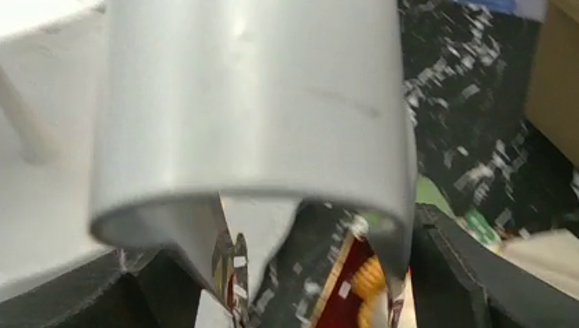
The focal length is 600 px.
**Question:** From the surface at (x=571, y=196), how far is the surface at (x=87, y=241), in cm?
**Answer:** 36.0 cm

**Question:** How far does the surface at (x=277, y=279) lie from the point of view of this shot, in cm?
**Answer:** 44.8 cm

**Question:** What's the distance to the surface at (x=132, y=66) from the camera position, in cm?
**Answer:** 9.8 cm

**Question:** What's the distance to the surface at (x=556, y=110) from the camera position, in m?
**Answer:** 0.457 m

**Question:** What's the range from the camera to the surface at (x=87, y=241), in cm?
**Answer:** 31.8 cm

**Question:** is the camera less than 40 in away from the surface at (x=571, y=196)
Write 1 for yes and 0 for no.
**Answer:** 1

